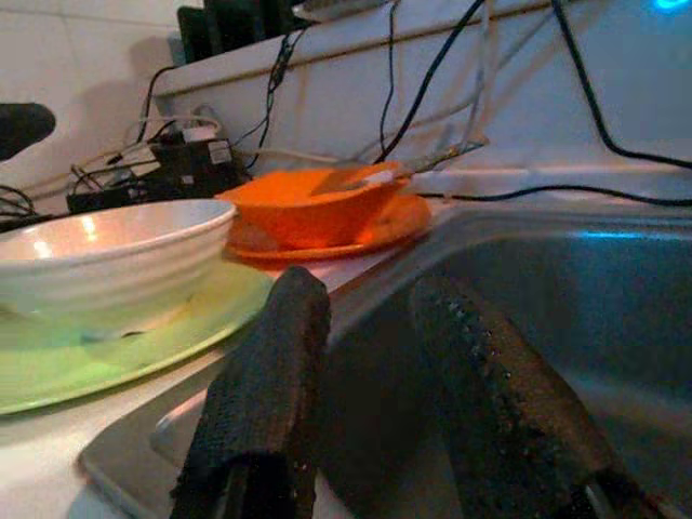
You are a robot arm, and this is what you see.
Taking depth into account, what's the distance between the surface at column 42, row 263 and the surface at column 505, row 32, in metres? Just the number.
0.438

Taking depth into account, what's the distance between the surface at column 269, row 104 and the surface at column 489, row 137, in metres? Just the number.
0.340

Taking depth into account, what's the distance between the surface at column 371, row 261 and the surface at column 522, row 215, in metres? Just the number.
0.166

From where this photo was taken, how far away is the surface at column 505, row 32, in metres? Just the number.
0.426

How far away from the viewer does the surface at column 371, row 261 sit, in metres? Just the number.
0.366

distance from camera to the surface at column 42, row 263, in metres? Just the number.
0.212

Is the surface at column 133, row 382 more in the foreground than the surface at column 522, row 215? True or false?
True.

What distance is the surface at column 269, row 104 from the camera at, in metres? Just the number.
0.654

